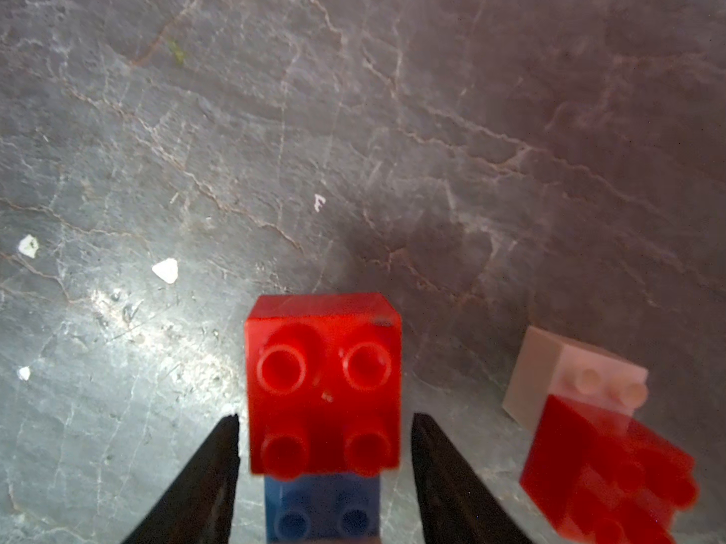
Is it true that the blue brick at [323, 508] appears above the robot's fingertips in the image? No.
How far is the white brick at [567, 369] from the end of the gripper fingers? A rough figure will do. 3 inches.
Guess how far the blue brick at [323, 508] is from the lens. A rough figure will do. 3 inches.
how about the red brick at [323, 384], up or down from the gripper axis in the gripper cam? Up.
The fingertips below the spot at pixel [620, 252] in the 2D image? Yes.
